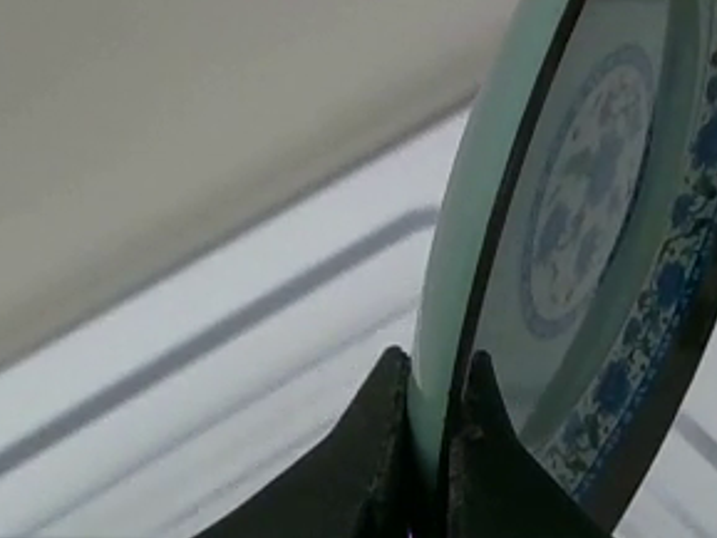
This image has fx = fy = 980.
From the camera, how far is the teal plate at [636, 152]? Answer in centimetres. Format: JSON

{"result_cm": 18.6}

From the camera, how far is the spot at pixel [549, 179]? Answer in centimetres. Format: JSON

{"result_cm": 15.9}

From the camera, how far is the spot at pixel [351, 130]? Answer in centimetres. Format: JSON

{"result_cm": 60.0}

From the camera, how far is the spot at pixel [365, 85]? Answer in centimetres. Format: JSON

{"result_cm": 58.7}

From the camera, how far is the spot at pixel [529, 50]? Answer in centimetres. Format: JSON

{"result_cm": 10.7}

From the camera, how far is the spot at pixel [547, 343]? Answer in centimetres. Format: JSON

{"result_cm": 18.2}

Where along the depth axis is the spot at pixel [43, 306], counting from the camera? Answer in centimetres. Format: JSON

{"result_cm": 56.0}

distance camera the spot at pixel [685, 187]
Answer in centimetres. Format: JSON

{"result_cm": 20.0}

